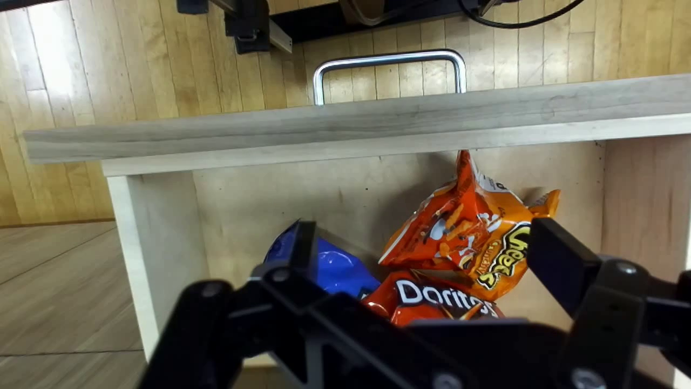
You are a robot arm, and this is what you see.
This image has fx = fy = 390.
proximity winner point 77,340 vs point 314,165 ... point 314,165
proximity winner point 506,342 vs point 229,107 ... point 506,342
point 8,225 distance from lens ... 44.5 inches
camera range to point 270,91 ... 39.9 inches
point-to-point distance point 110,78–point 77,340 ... 31.3 inches
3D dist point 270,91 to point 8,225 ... 33.8 inches
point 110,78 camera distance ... 40.6 inches
